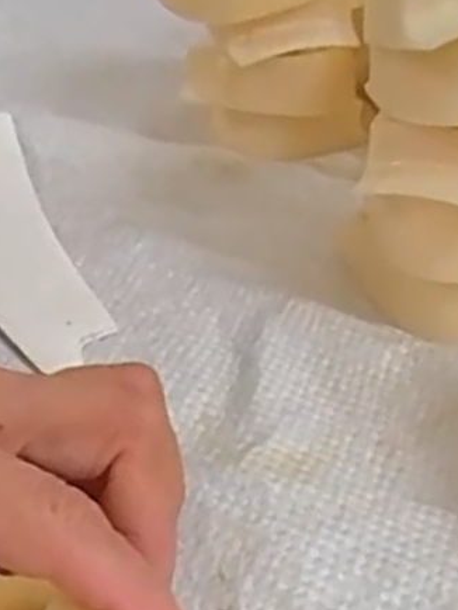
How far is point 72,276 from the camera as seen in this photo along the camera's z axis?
29.9 cm

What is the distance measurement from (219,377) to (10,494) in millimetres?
100

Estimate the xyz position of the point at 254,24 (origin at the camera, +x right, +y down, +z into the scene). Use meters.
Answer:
(0.009, -0.095, 0.320)

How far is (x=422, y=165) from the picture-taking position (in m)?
0.252

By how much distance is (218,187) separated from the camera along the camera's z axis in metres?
0.336

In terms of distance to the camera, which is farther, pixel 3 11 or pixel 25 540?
pixel 3 11

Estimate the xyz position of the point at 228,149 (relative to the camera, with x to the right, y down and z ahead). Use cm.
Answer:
(0.0, -5.8, 35.4)

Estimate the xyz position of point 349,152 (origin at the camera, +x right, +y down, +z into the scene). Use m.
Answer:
(0.046, -0.058, 0.356)

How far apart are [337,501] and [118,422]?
6.7 centimetres

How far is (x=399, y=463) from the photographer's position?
0.793 ft

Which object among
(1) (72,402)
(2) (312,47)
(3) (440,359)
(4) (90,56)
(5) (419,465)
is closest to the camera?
(1) (72,402)

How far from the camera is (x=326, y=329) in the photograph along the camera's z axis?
278 mm

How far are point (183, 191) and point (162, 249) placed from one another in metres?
0.034

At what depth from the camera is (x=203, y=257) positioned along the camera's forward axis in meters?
0.305

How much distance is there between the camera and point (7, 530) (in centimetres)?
17.4

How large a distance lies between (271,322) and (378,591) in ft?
0.306

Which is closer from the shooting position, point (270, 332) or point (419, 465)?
point (419, 465)

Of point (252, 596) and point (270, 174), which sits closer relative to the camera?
point (252, 596)

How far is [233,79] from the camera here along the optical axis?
331 millimetres

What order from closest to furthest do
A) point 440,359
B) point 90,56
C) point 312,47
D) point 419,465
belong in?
point 419,465
point 440,359
point 312,47
point 90,56

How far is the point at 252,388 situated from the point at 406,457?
0.047 metres

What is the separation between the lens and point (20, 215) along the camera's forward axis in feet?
1.049

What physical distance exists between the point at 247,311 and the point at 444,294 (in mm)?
60
